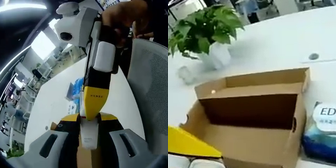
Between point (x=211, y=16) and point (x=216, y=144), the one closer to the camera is point (x=216, y=144).
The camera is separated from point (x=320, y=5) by 266.2 centimeters.
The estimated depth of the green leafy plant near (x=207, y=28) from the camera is 67.2 centimeters.
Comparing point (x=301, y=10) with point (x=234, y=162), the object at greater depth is point (x=301, y=10).
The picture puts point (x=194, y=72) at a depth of 90.0 centimeters.
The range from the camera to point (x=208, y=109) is 46.4 centimeters.
